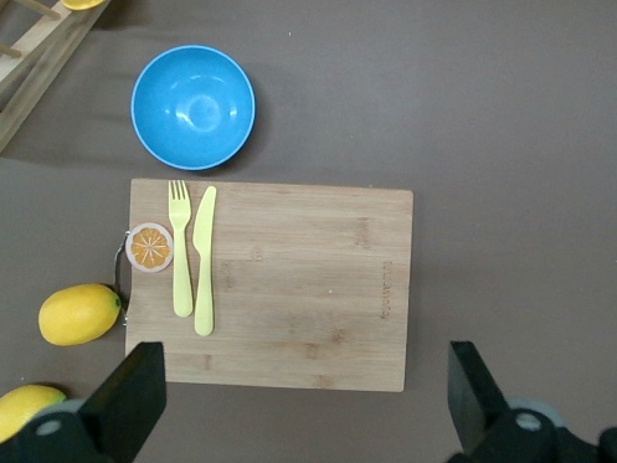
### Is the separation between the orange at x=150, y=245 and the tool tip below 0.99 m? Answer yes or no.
yes

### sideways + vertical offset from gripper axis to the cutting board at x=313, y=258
left 0.019 m and down 0.075 m

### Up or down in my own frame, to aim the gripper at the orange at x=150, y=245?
down

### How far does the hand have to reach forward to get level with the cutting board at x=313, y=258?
0.392 m

